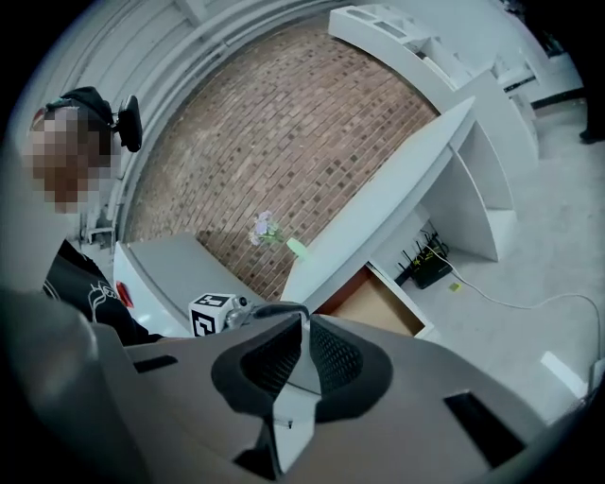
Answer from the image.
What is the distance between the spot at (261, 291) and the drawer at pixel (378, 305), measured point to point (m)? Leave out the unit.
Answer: 0.932
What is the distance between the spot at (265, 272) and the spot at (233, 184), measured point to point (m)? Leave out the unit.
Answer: 0.720
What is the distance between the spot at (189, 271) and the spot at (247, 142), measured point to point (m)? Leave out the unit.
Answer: 0.986
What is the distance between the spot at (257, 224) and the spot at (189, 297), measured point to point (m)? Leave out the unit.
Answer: 0.537
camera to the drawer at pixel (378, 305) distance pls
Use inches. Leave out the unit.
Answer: 18.2
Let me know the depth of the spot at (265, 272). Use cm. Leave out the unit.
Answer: 109.4
